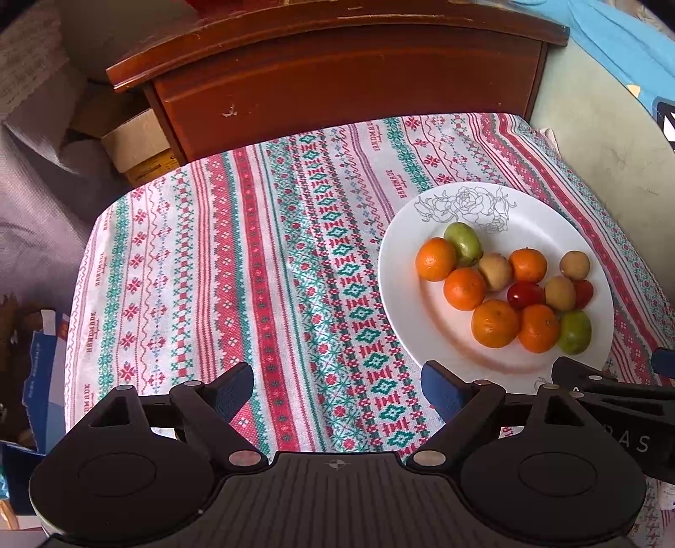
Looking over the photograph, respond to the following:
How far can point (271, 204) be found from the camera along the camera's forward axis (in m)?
0.29

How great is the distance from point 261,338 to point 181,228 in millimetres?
156

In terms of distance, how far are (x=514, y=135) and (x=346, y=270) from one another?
11.81 inches

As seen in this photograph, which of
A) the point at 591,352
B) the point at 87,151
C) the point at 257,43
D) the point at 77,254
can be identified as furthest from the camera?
the point at 77,254

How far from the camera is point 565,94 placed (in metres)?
0.27

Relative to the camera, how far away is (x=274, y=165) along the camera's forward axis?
31.0 centimetres

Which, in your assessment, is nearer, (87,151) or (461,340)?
(461,340)

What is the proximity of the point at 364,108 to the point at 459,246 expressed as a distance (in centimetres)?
19.4

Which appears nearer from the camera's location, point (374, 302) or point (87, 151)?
point (374, 302)

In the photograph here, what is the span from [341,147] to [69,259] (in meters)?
0.46

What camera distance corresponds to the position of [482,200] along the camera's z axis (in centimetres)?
26.4

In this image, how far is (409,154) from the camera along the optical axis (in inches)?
12.21

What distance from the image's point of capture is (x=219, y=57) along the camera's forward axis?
21.1 centimetres

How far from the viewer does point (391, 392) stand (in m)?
0.20

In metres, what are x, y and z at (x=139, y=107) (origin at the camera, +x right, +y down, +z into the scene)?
(-0.420, -0.387, 0.479)

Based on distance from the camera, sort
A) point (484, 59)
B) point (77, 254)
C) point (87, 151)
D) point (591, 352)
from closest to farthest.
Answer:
point (591, 352) → point (484, 59) → point (87, 151) → point (77, 254)

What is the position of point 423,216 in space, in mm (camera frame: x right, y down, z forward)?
(72, -63, 256)

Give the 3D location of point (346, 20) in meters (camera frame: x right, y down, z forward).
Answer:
(0.006, -0.237, 0.200)

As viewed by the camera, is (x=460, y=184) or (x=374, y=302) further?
(x=460, y=184)

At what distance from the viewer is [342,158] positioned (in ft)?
1.02

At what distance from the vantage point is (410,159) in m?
0.31

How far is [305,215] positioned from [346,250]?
5.6 centimetres

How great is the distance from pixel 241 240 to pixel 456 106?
297mm
